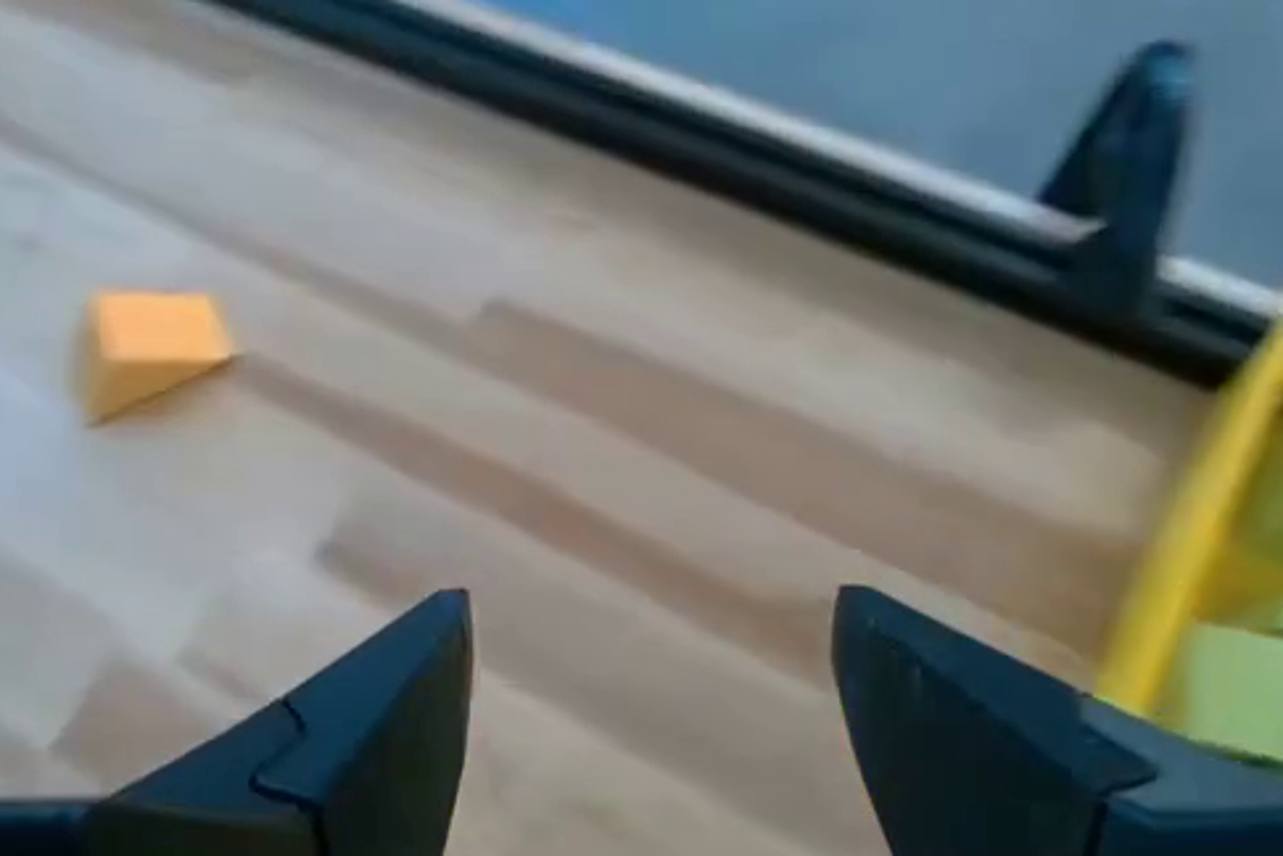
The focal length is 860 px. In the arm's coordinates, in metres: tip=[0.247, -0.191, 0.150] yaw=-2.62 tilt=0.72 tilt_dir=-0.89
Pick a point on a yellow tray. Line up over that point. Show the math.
Yellow tray: pixel (1276, 503)
Spot straight below the gripper: (689, 719)
Offset right in the image ≈ 0.169 m
Offset up in the image ≈ 0.056 m
Image right, in the arm's axes = (cos(yaw), sin(yaw)) = (cos(-2.62), sin(-2.62)) = (-0.867, -0.498)
Image up, in the arm's axes = (-sin(yaw), cos(yaw)) = (0.498, -0.867)
Move = offset right × image right + offset up × image up = 0.169 × (-0.867, -0.498) + 0.056 × (0.498, -0.867) = (-0.119, -0.133) m
Goal = tip + move = (0.247, -0.191) + (-0.119, -0.133) = (0.128, -0.324) m
Length of the move = √((-0.119)² + (-0.133)²) = 0.178 m
Already lined up (within 0.02 m)? 0.178 ≥ 0.02, so no
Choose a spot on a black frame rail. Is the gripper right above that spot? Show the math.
Black frame rail: pixel (777, 165)
Spot straight below the gripper: (689, 719)
Offset right in the image ≈ 0.038 m
Offset up in the image ≈ 0.185 m
Image right, in the arm's axes = (cos(yaw), sin(yaw)) = (cos(-2.62), sin(-2.62)) = (-0.867, -0.498)
Image up, in the arm's axes = (-sin(yaw), cos(yaw)) = (0.498, -0.867)
Move = offset right × image right + offset up × image up = 0.038 × (-0.867, -0.498) + 0.185 × (0.498, -0.867) = (0.059, -0.179) m
Goal = tip + move = (0.247, -0.191) + (0.059, -0.179) = (0.306, -0.370) m
Length of the move = √(0.059² + (-0.179)²) = 0.188 m
Lined up (within 0.02 m)? 0.188 ≥ 0.02, so no
